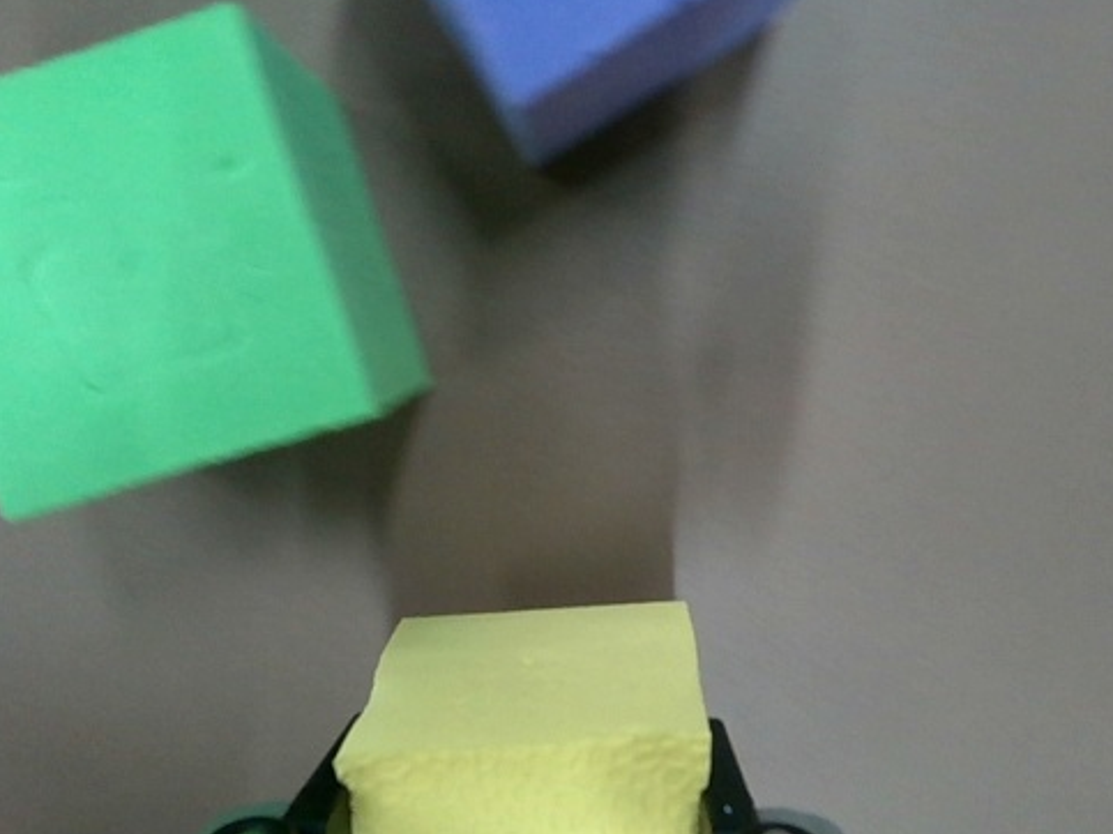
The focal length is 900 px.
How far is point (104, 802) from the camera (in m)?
0.207
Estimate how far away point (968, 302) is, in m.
0.195
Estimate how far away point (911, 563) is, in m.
0.204
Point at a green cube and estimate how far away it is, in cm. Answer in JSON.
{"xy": [137, 259], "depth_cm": 13.0}
